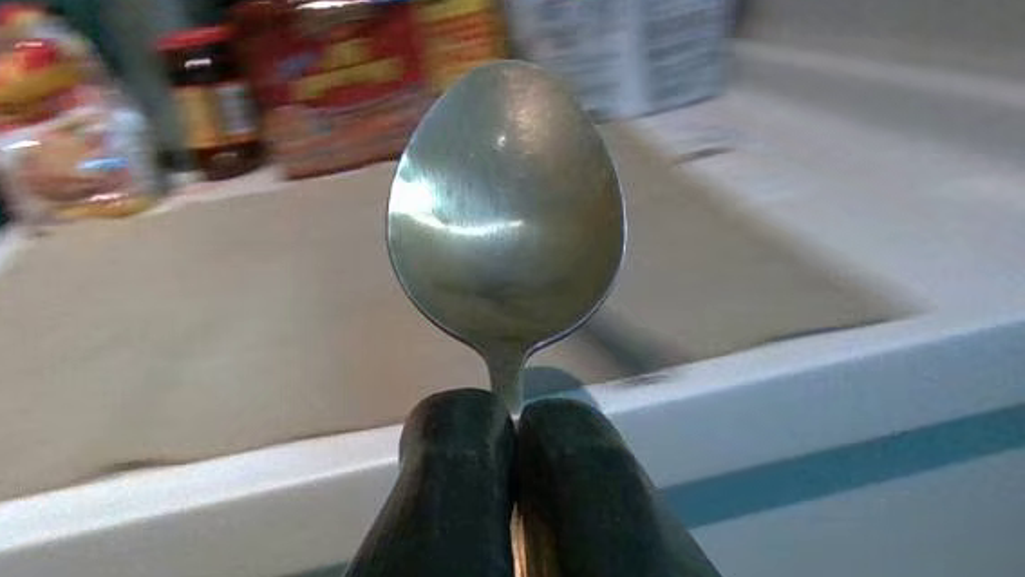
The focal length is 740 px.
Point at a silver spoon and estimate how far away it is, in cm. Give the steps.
Location: (505, 201)
Opposite edges: (412, 133), (601, 302)
Apparent span = √((601 − 412)² + (302 − 133)²) = 254 px
Real span ≈ 4.6 cm
Depth = focal length × real span / apparent span = 740 × 4.6 / 254 = 13.4 cm
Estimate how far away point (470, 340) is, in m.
0.131
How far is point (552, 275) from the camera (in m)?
0.129
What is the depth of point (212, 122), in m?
0.548
